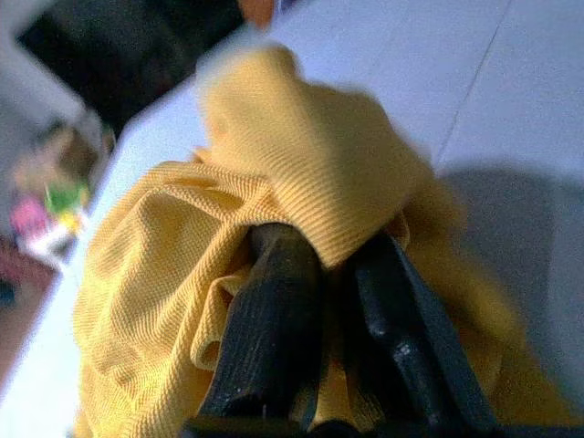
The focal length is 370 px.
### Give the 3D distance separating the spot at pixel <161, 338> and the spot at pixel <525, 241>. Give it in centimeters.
Somewhere around 18.6 cm.

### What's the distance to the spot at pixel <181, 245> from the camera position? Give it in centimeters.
Roughly 11.4 cm from the viewpoint.

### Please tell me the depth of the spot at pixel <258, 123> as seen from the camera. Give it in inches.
3.9 in.

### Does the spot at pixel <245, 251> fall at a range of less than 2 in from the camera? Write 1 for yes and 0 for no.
0

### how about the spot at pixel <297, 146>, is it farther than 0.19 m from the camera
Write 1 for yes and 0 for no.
0

